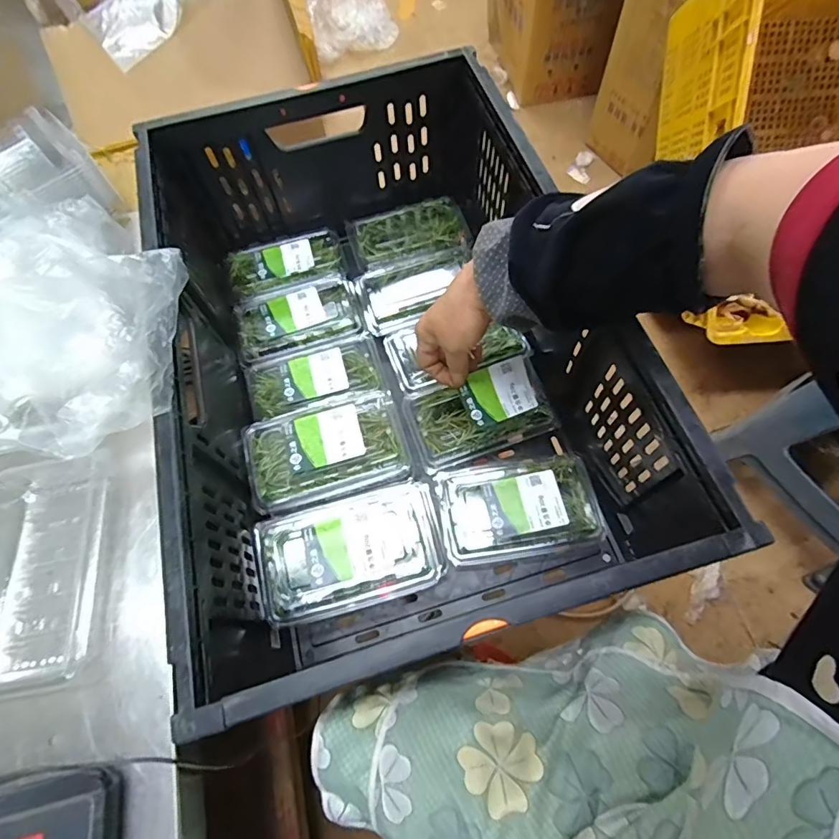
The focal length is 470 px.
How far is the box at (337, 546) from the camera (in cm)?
45.8
